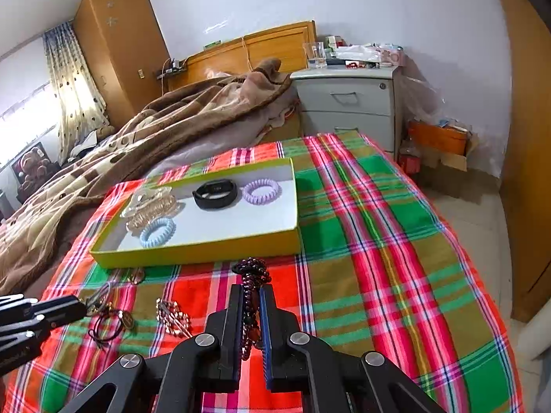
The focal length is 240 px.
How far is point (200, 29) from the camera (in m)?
1.384
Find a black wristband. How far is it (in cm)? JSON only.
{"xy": [225, 186], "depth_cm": 35.5}
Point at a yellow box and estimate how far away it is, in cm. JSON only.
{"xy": [280, 243], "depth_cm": 22.6}
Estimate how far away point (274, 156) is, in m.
0.396
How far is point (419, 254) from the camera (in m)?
0.190
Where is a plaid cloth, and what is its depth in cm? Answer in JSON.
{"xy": [382, 275], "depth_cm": 19.0}
